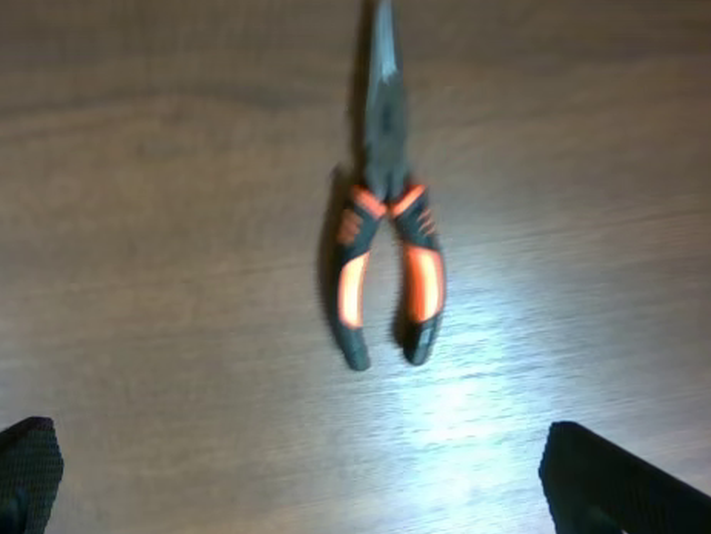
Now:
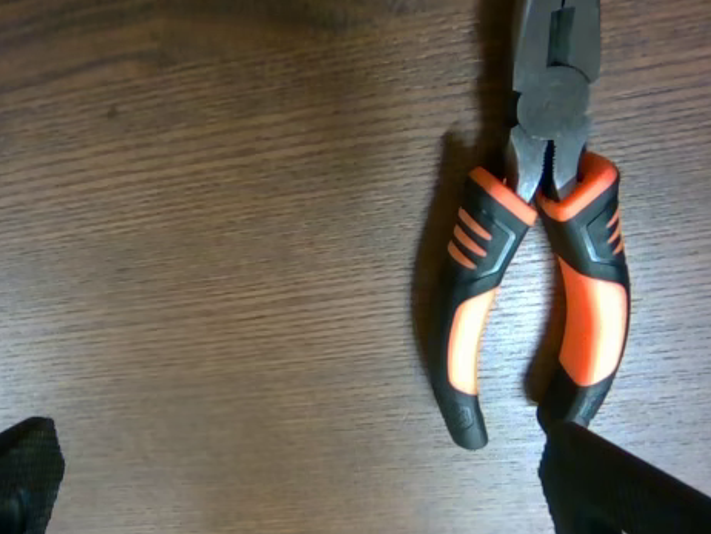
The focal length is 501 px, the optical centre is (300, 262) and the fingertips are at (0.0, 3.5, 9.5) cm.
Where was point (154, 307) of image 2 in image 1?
[150, 275]
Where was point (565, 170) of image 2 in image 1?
[398, 185]
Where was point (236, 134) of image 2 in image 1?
[215, 164]
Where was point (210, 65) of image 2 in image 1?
[203, 123]
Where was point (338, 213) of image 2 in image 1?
[275, 213]
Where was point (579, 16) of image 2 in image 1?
[397, 106]
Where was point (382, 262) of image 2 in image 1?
[301, 246]
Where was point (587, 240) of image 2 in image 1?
[413, 224]
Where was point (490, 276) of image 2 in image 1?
[362, 245]
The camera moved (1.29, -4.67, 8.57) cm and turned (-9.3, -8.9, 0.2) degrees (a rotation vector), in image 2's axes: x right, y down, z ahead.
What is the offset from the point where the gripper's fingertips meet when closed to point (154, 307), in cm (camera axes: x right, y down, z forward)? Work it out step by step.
Match in image 1: (150, 275)
Lens distortion: small
With the camera's turn undone = (150, 275) rotated by (9.3, 8.9, -0.2) degrees = (231, 194)
Disparity in y = 194 − 307 = -113 px
Pixels from centre = 194 − 262 = -68 px
Depth = (focal length × move down − pixels from centre × move ahead) / disparity = (501 × (-4.67) − (-68) × 8.57) / (-113) = (-2339.67 − (-582.76)) / (-113) = -1756.91 / (-113) = 15.5 cm
Right of the camera = (x − centre x) × depth / focal length = (154 − 300) × 15.5 / 501 = -4.5 cm
Down from the camera = (y − centre y) × depth / focal length = (307 − 262) × 15.5 / 501 = 1.4 cm
Offset = (right, down, depth) − fingertips = (-4.5, 1.4, 15.5) − (0.0, 3.5, 9.5) = (-4.5, -2.1, 6.0) cm
Between the fingers? no
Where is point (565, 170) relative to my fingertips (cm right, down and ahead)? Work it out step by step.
Match in image 1: (398, 185)
Lens distortion: small
With the camera's turn undone = (398, 185) rotated by (9.3, 8.9, -0.2) degrees = (488, 93)
Disparity in x = 488 − 565 = -77 px
Pixels from centre = 488 − 300 = 188 px
Depth = (focal length × move right − pixels from centre × move ahead) / disparity = (501 × 1.29 − 188 × 8.57) / (-77) = (646.29 − 1611.16) / (-77) = -964.87 / (-77) = 12.5 cm
Right of the camera = (x − centre x) × depth / focal length = (565 − 300) × 12.5 / 501 = 6.6 cm
Down from the camera = (y − centre y) × depth / focal length = (170 − 262) × 12.5 / 501 = -2.3 cm
Offset = (right, down, depth) − fingertips = (6.6, -2.3, 12.5) − (0.0, 3.5, 9.5) = (6.6, -5.8, 3.0) cm
Between the fingers? no
